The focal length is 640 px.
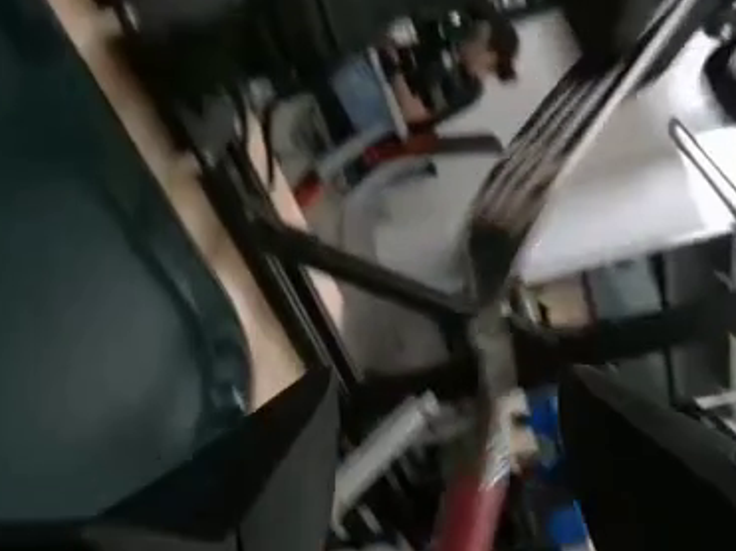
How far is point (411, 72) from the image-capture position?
187.7cm

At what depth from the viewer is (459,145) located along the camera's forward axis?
2.618m

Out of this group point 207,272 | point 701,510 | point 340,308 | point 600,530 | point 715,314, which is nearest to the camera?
point 701,510

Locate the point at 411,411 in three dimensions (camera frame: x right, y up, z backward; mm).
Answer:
(44, -134, -633)

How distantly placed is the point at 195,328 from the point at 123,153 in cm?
12.2

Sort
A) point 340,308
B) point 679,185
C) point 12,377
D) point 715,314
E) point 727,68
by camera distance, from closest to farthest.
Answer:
point 727,68 < point 12,377 < point 715,314 < point 340,308 < point 679,185

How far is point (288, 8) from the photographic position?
0.431 meters

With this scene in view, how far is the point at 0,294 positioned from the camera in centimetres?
28.0

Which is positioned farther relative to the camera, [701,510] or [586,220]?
[586,220]

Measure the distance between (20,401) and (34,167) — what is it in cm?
11.8

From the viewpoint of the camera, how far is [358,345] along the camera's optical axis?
71.6 cm

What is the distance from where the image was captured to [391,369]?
658 millimetres

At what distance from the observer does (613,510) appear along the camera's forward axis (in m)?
0.084

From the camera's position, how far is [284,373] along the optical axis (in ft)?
1.809

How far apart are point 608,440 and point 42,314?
11.17 inches

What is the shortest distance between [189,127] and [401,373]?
324mm

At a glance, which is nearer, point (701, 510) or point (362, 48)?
point (701, 510)

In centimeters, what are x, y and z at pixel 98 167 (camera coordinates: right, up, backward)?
(-15.3, 6.1, -37.0)

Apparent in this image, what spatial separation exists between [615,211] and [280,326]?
3940 mm

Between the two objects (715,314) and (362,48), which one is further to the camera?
(715,314)

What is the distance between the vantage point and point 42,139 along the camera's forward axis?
13.12 inches

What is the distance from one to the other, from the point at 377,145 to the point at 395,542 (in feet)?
6.182

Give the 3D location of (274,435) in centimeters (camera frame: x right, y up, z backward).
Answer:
(-1.1, -2.0, -7.9)
